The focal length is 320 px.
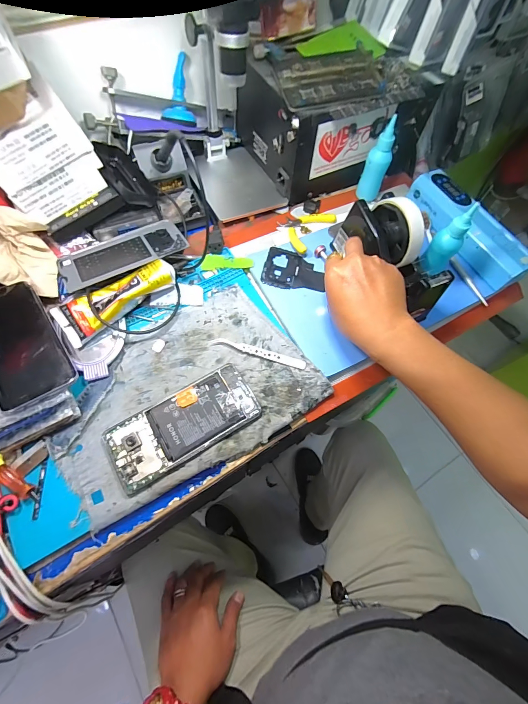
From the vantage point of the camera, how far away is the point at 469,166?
130.3 cm

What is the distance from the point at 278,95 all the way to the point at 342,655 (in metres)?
0.661

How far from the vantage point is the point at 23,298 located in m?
0.381

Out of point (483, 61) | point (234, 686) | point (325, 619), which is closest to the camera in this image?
point (234, 686)

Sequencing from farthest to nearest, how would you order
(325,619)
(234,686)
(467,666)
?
(325,619)
(234,686)
(467,666)

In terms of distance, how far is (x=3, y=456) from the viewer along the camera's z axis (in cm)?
32.2

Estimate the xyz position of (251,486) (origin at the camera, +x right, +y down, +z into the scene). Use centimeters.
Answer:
(-4.2, 45.5, 107.6)

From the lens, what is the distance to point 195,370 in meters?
0.385

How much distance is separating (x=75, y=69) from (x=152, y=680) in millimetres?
855

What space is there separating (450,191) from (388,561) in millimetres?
575

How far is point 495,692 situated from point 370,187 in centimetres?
62.6

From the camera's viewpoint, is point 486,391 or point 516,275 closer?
point 486,391

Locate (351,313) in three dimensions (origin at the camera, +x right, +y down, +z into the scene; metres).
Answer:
(0.094, -0.041, 0.341)

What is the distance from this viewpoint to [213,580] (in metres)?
0.488

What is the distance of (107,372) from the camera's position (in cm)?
37.2

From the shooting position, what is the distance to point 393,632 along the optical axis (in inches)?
13.96

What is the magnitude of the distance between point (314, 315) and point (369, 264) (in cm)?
10.7

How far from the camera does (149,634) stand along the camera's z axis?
47.3cm

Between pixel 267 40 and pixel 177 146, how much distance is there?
0.618 feet

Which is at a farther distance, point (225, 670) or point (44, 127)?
point (225, 670)

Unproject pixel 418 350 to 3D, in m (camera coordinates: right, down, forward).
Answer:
(0.152, -0.002, 0.313)

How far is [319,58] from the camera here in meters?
0.434

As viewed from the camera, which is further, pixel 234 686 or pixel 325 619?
pixel 325 619
